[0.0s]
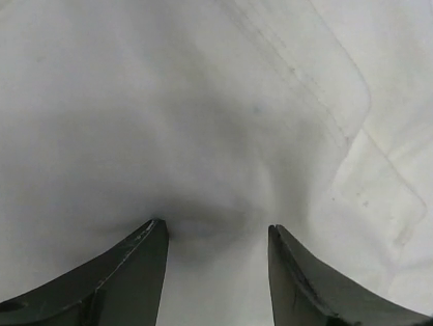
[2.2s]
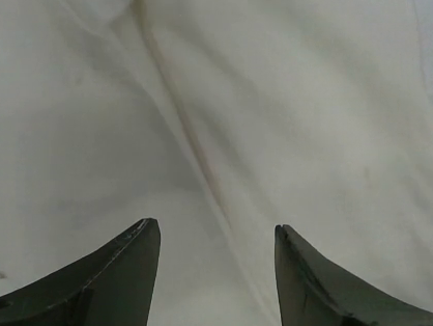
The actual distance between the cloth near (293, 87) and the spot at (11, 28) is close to 131 millimeters.
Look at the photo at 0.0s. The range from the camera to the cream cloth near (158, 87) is 137 millimeters.
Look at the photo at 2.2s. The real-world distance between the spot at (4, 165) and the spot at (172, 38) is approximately 91 millimeters.
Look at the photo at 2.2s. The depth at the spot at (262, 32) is 200 millimeters.
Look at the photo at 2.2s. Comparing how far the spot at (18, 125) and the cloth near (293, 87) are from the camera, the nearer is the spot at (18, 125).
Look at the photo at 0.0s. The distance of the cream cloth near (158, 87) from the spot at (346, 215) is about 99 millimeters.
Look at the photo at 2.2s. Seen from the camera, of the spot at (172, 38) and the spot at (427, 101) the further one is the spot at (427, 101).
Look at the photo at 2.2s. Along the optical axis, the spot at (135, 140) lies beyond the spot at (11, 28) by 28 millimeters.
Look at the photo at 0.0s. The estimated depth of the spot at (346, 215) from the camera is 177 millimeters.
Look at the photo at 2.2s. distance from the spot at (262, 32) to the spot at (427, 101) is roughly 118 millimeters
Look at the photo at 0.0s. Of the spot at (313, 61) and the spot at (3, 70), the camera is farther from the spot at (313, 61).
